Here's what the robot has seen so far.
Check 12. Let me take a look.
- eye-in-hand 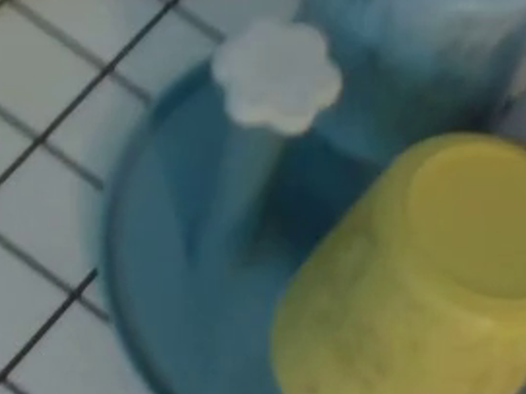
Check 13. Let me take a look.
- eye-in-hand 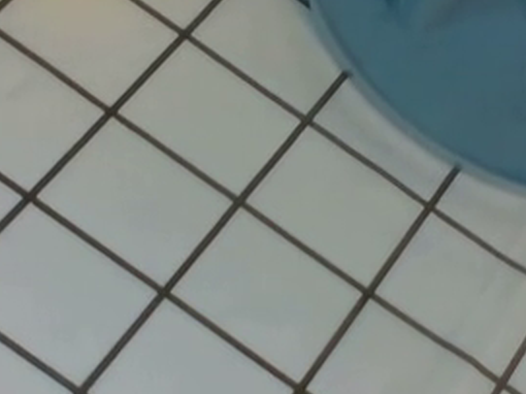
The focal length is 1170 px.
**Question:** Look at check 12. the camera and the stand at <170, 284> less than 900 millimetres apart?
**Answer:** Yes

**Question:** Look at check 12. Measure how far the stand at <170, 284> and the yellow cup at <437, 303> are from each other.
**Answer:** 162 millimetres

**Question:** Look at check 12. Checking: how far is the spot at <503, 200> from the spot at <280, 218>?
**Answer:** 156 millimetres

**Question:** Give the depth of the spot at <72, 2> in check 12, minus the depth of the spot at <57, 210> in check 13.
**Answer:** 119 millimetres

